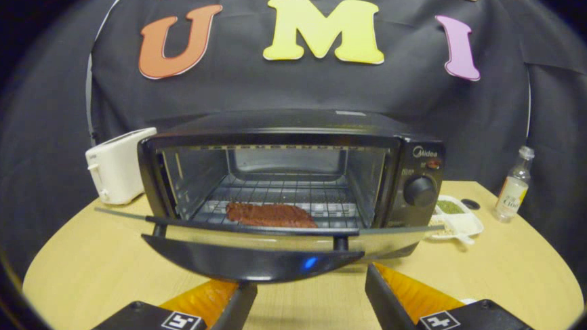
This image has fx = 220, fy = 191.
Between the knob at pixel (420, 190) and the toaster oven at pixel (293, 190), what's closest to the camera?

knob

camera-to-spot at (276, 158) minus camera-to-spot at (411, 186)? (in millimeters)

254

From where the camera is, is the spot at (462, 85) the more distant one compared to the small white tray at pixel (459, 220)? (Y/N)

Y.

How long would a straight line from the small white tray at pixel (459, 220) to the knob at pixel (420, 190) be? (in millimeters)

250

